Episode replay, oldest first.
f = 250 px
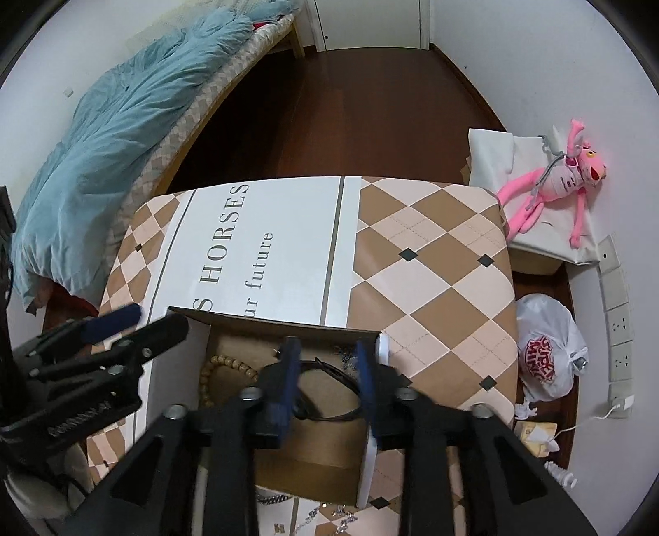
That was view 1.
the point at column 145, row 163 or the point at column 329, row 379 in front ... the point at column 329, row 379
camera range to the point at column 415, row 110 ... 95.8 centimeters
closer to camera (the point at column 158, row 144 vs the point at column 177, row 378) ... the point at column 177, row 378
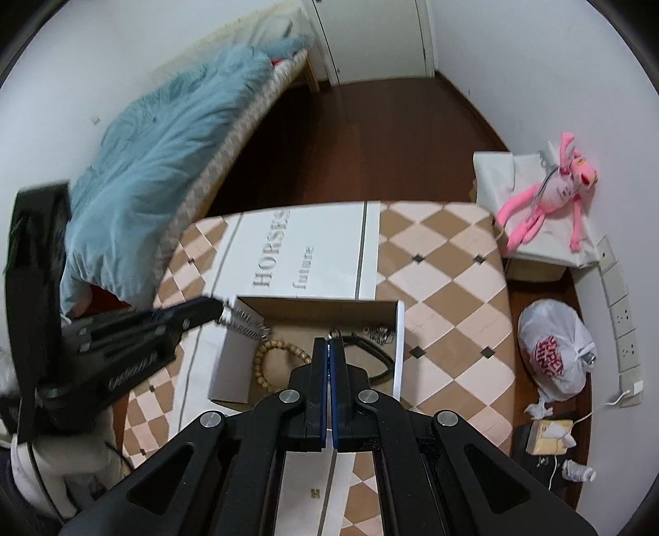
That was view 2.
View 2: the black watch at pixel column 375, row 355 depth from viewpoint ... 25.7 centimeters
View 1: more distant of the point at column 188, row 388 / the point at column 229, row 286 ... the point at column 229, row 286
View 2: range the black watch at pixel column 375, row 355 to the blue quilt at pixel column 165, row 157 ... 62.1 centimeters
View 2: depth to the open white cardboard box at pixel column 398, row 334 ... 20.2 centimeters
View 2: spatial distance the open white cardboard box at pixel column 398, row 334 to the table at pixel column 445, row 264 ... 14.4 centimeters
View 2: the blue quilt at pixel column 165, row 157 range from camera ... 47.1 centimeters
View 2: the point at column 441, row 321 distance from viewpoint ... 26.4 centimeters
